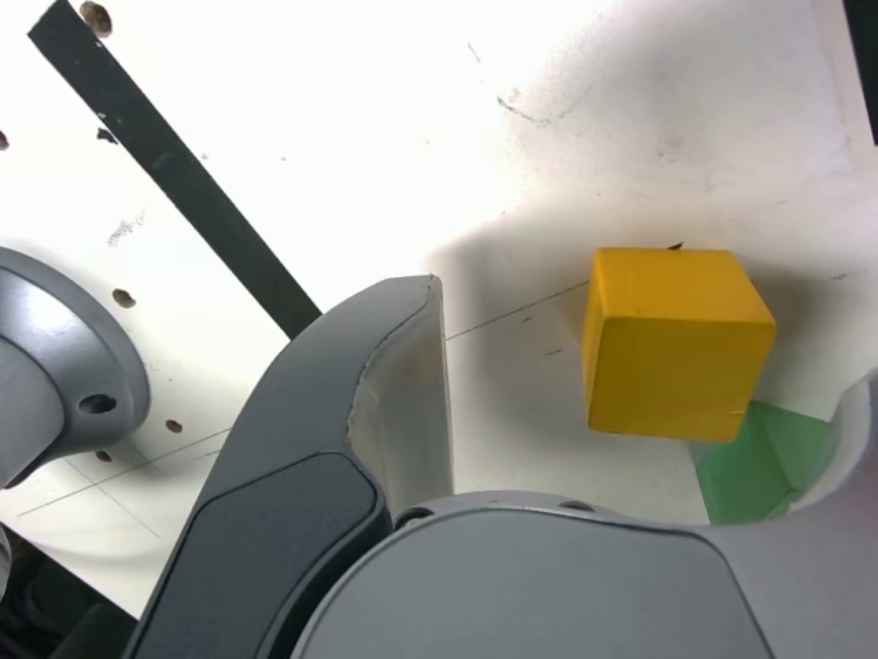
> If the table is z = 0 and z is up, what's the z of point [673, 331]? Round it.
approx. 4 cm
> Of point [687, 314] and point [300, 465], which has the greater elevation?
point [300, 465]
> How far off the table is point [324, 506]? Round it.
approx. 12 cm
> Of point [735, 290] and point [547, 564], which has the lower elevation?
point [735, 290]
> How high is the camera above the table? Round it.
approx. 16 cm
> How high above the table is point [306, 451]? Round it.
approx. 11 cm
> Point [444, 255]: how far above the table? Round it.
approx. 0 cm
